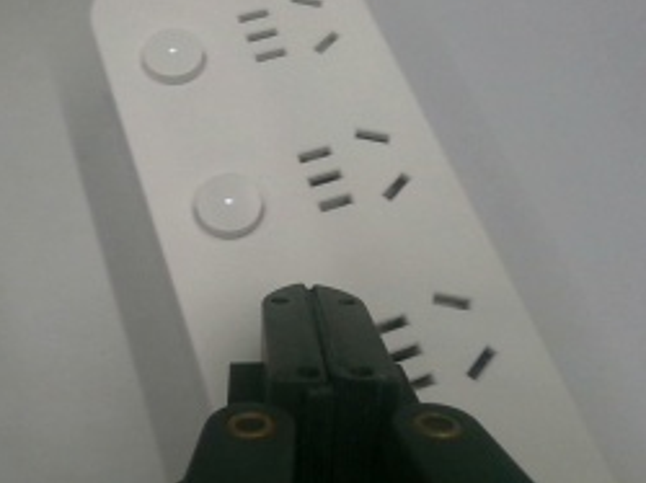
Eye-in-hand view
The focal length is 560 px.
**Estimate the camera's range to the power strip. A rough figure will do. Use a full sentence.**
The distance between the camera and the power strip comes out to 13 cm.

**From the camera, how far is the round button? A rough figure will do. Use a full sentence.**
The z-distance from the camera to the round button is 12 cm.

